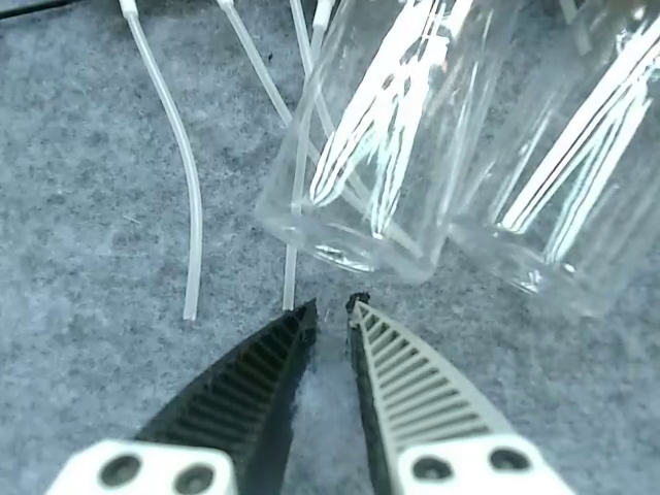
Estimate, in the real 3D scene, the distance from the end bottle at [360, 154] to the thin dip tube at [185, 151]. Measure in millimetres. Approximately 54 mm
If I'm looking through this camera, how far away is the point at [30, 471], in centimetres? Approximately 14.2 cm
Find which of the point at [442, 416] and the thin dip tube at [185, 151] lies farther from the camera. The thin dip tube at [185, 151]
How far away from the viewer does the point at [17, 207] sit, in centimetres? Approximately 14.7 cm
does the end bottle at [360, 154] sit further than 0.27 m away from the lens No
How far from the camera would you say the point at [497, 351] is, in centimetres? Approximately 13.0 cm
